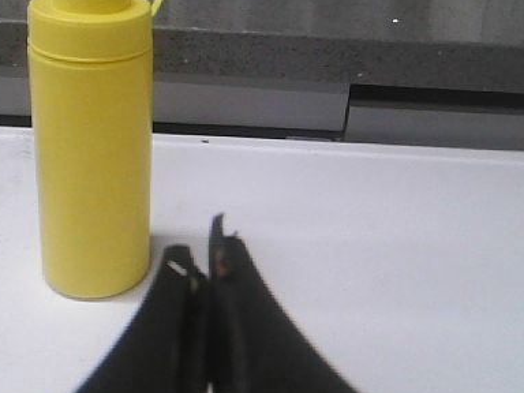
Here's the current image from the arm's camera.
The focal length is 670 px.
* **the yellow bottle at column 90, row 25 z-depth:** 30.8 cm
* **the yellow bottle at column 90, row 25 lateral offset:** Left 5.2 cm
